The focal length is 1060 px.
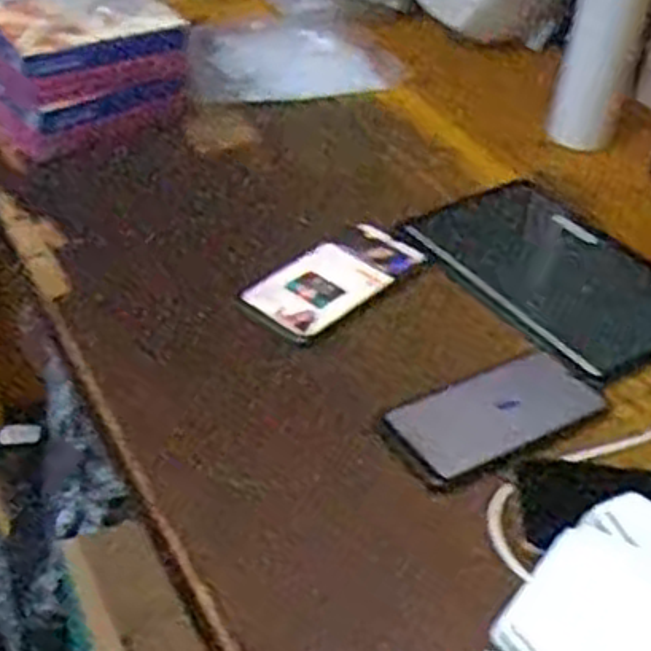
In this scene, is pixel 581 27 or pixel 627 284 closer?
pixel 627 284

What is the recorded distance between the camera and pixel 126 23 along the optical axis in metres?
1.017

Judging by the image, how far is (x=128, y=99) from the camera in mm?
1019

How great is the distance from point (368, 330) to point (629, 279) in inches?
9.39

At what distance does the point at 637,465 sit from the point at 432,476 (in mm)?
150

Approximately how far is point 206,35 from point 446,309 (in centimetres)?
47.7

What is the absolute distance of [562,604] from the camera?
0.645m

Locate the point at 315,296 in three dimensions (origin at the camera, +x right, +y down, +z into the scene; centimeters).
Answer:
(-0.8, -2.4, 86.5)

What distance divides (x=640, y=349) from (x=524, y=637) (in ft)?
1.026

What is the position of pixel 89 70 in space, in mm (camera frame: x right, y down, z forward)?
(-223, -241, 982)

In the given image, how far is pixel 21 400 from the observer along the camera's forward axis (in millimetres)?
1547

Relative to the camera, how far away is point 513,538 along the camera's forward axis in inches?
27.48

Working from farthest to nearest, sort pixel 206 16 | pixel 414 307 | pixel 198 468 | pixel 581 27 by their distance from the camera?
pixel 206 16, pixel 581 27, pixel 414 307, pixel 198 468

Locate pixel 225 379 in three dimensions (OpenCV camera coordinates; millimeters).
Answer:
(-75, 40, 785)

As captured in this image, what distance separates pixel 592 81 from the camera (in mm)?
1059

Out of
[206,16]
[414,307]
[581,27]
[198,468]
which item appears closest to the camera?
[198,468]

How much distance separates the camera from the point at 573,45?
105.6 cm

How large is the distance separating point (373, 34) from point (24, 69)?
1.418 ft

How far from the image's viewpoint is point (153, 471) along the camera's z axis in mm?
728

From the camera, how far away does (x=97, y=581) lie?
1.163 meters

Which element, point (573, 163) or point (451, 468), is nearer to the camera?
point (451, 468)

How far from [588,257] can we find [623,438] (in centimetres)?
21.3
